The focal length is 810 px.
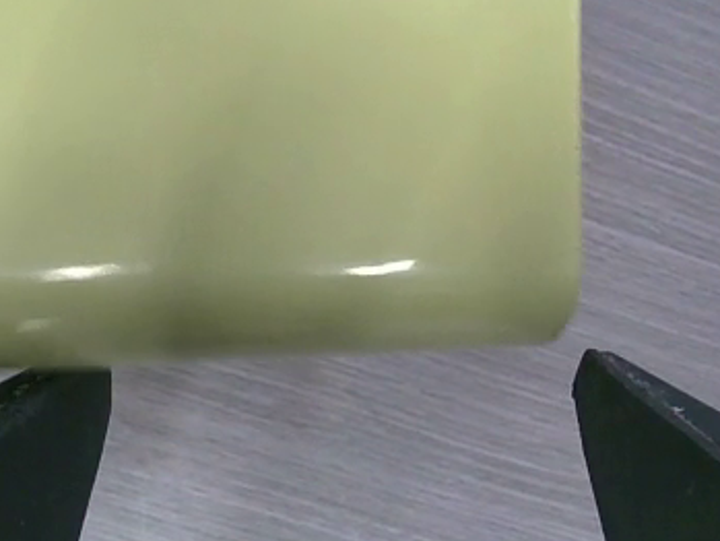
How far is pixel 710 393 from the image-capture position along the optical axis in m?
0.320

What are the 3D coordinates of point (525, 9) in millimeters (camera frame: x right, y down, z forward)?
(27, -42, 131)

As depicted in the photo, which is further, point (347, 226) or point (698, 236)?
point (698, 236)

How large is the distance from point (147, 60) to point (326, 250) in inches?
1.52

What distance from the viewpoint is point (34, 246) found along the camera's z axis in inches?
4.58

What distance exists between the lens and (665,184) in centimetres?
32.4

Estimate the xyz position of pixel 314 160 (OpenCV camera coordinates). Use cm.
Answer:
(-0.7, -1.6, 12.1)

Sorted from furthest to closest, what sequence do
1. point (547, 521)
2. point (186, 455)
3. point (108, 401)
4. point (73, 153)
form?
point (547, 521) → point (186, 455) → point (108, 401) → point (73, 153)

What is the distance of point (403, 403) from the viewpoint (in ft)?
0.971

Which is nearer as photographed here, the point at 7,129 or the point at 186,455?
the point at 7,129

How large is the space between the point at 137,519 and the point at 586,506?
0.166m

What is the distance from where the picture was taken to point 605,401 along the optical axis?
13.3cm

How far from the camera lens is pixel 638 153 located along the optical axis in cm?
32.3

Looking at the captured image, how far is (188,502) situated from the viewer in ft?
0.913

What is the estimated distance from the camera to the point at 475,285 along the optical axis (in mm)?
127

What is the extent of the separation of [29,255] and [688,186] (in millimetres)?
278

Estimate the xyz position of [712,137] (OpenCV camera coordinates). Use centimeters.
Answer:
(14.4, -5.4, 33.0)

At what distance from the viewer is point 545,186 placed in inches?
5.18

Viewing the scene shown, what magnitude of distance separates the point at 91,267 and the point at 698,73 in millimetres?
290

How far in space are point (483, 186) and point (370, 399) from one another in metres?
0.177

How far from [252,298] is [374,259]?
19mm

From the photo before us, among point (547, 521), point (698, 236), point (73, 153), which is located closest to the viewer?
point (73, 153)

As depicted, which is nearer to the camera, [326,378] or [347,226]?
[347,226]
